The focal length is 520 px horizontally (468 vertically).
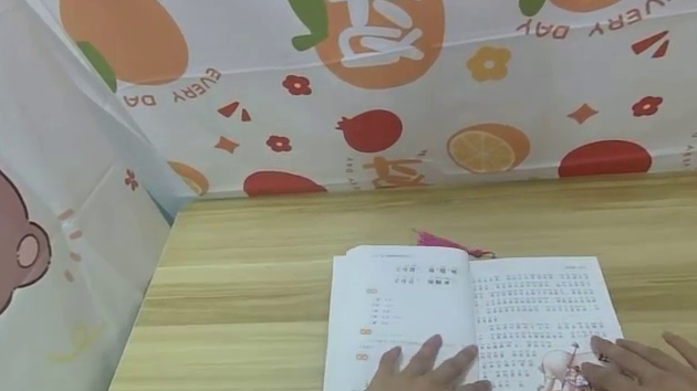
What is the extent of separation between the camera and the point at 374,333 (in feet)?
1.711

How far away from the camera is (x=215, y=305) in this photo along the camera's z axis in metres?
0.603

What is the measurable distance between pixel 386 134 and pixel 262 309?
265 millimetres

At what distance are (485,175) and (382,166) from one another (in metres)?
0.141

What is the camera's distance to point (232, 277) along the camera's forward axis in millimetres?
624

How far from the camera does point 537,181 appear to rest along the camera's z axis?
0.684 m

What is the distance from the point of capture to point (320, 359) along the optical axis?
526 millimetres

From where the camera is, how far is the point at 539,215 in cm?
63.7

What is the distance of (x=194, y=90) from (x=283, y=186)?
0.197 metres

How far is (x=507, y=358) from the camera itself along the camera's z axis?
19.47 inches

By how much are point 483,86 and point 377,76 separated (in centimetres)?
11.3

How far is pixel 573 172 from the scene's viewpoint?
670 millimetres

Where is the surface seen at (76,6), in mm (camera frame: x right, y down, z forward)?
(-247, -192, 489)

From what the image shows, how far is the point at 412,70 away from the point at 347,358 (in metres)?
0.328

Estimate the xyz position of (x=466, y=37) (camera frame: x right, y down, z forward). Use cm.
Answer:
(11.4, -16.8, 50.2)

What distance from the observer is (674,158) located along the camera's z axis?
64.4 cm

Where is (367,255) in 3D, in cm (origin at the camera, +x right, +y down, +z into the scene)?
(2.2, 7.4, 57.8)

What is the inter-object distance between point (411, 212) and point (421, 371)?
10.80 inches
